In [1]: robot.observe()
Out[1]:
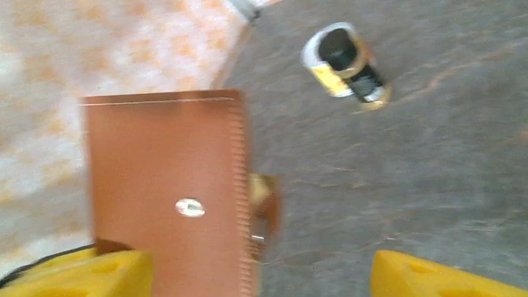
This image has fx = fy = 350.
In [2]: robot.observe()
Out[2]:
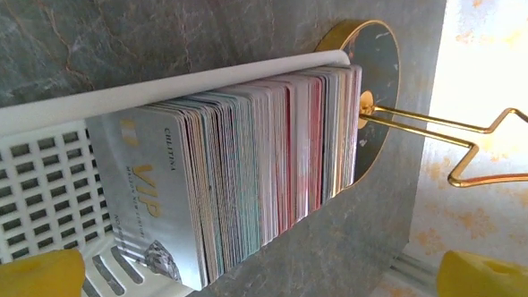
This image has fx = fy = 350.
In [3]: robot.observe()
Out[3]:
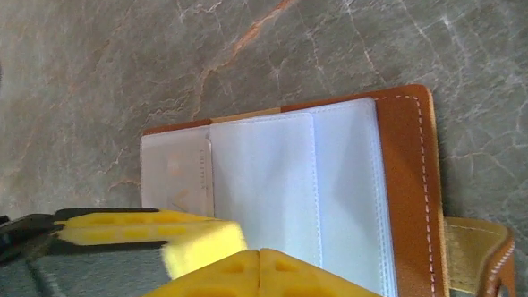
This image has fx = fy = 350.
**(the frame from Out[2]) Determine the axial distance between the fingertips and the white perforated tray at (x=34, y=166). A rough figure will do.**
Measured along the approach axis, the fingertips are short of the white perforated tray at (x=34, y=166) by 54 mm.

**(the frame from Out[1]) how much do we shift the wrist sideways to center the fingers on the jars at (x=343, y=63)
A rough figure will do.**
To be in line with the jars at (x=343, y=63), the fingertips should slide 85 mm to the right.

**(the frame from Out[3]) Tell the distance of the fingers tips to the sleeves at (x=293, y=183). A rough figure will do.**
The straight-line distance between the gripper tips and the sleeves at (x=293, y=183) is 46 mm.

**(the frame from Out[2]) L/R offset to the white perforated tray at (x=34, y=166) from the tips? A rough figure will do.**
The horizontal offset in the image from the tool tip to the white perforated tray at (x=34, y=166) is 93 mm to the left.

